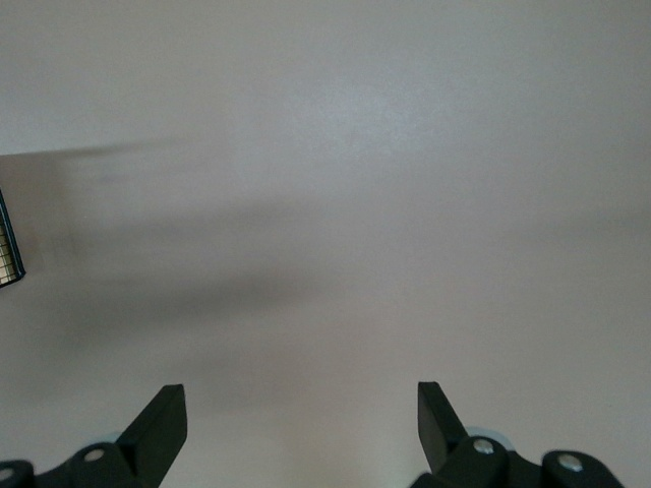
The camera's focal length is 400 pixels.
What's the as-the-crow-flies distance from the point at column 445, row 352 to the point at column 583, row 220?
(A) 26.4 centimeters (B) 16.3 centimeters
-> (A) 26.4 centimeters
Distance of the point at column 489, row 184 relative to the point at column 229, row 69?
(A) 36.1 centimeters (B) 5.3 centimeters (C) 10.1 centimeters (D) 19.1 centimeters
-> (A) 36.1 centimeters
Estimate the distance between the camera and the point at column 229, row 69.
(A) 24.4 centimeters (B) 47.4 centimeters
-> (B) 47.4 centimeters
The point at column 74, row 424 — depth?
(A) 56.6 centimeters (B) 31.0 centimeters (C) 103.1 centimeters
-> (A) 56.6 centimeters
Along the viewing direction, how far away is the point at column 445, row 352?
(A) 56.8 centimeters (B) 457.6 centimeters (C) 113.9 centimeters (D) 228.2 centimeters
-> (A) 56.8 centimeters
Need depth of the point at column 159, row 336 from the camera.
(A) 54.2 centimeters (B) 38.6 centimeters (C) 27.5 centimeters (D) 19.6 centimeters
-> (A) 54.2 centimeters
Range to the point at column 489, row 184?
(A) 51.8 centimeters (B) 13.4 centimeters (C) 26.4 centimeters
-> (A) 51.8 centimeters
